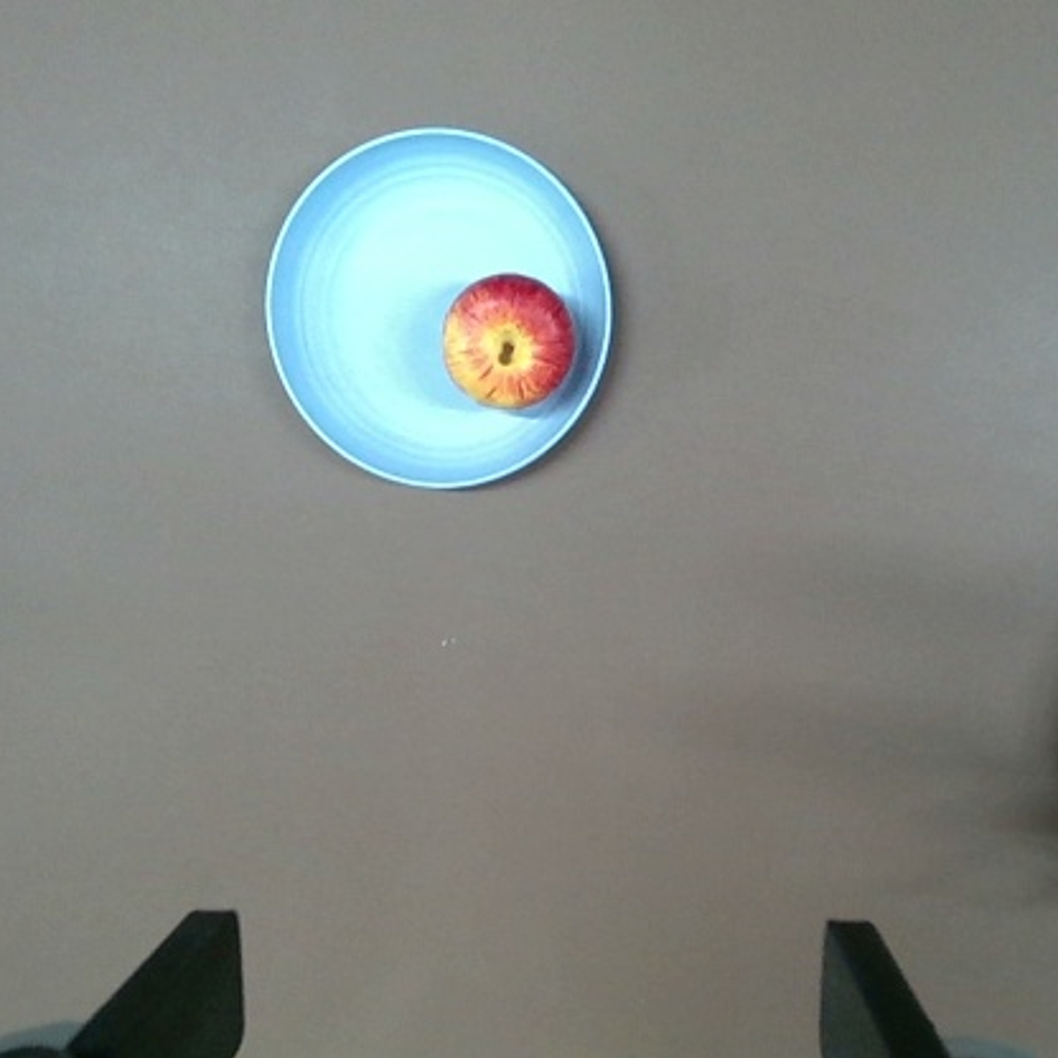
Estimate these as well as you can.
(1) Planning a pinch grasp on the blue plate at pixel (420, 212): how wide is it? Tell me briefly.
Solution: 20.0 cm wide.
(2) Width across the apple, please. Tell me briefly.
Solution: Somewhere near 6.9 cm.
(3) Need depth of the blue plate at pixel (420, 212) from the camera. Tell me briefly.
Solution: The depth is 56.9 cm.
